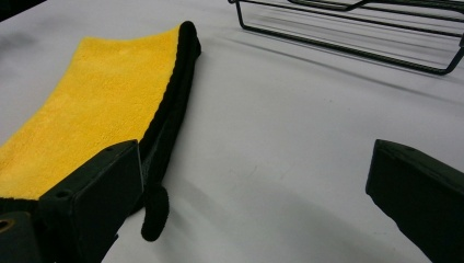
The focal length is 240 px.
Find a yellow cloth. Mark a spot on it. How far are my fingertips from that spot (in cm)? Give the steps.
Where the fingertips would meet: at (250, 149), depth ≈ 11.2 cm
Yellow cloth: at (97, 112), depth ≈ 21.6 cm
Forward = object depth − fingertip depth = 21.6 − 11.2 = 10.4 cm
Right of the fingertips ≈ -13.1 cm
Down from the fingertips ≈ -2.6 cm
Straight-line distance = √(forward² + right² + down²) = √(10.4² + (-13.1)² + (-2.6)²) = 16.9 cm
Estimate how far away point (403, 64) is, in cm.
19.4
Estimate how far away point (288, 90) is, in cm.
20.0
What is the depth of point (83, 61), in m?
0.264
